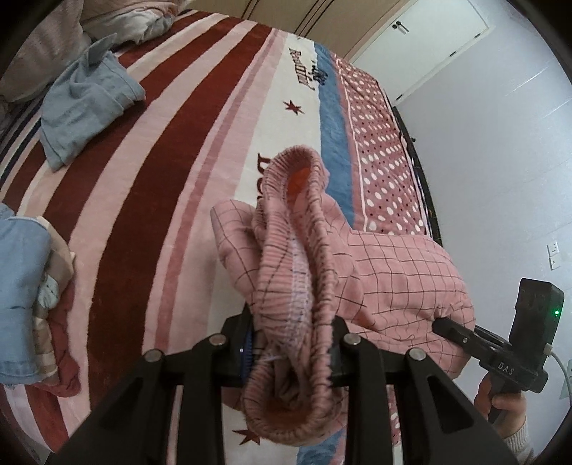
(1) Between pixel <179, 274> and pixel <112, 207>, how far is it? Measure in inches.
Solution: 5.2 inches.
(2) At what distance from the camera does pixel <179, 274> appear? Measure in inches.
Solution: 9.3 inches.
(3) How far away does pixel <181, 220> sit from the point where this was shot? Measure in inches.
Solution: 10.1 inches.
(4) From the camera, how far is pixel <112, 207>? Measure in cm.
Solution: 21.7 centimetres.
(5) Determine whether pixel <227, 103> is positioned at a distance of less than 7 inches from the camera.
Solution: No.
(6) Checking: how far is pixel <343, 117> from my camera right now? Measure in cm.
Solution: 51.5 centimetres.
